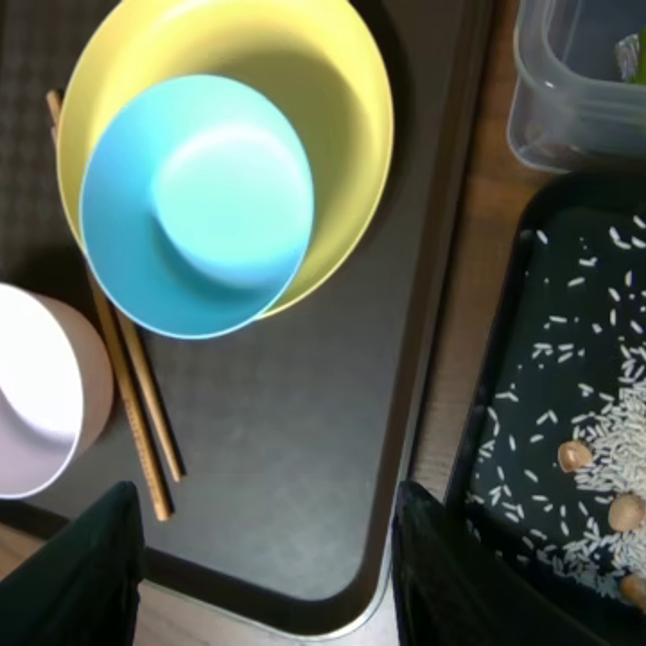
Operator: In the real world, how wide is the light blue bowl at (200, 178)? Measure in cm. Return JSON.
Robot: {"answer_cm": 11.4}
